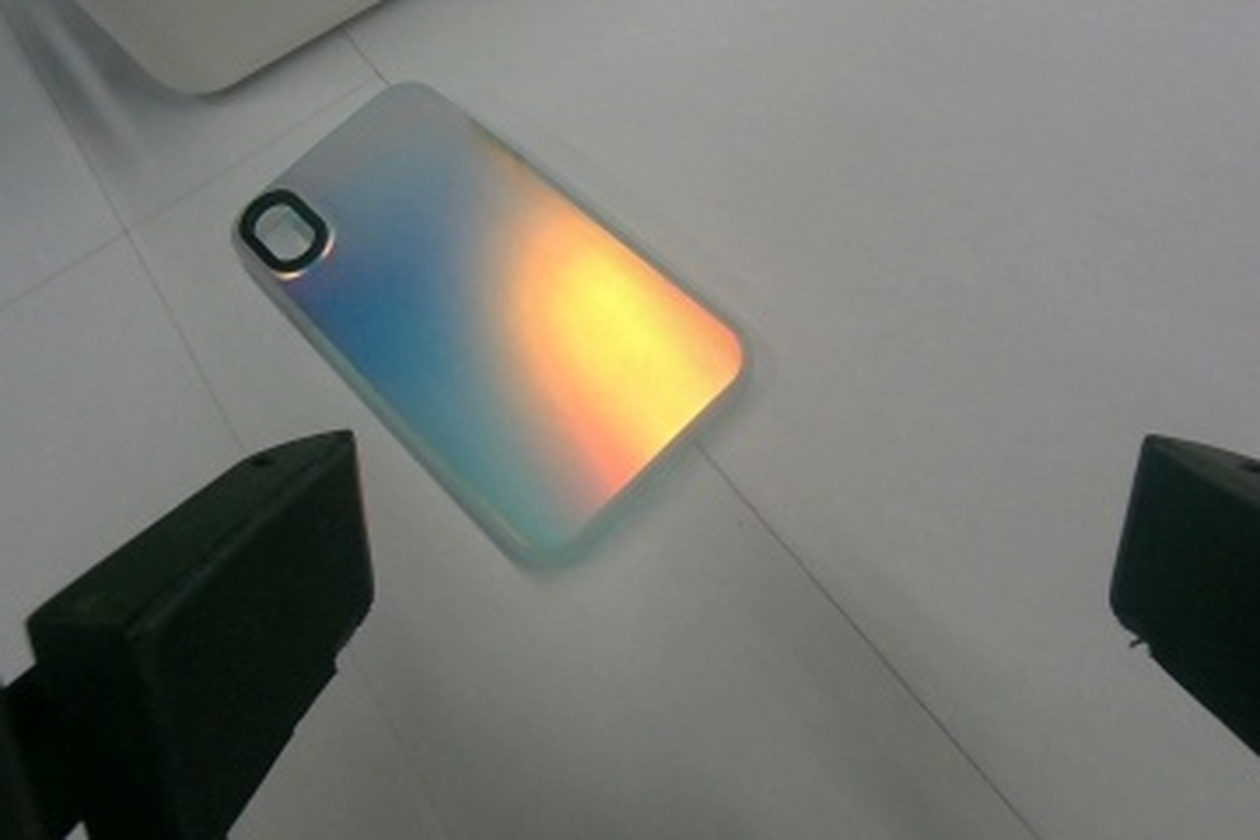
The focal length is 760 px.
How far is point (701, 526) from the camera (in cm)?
17.5
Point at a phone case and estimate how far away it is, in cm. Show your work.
Position in the image: (537, 358)
Endpoints: (380, 412), (580, 211)
Apparent size = √((580 − 380)² + (412 − 211)²) = 284 px
Actual size ≈ 7.6 cm
Depth = focal length × actual size ÷ apparent size = 760 × 7.6 ÷ 284 = 20.3 cm
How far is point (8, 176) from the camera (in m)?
0.248
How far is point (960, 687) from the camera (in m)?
0.155
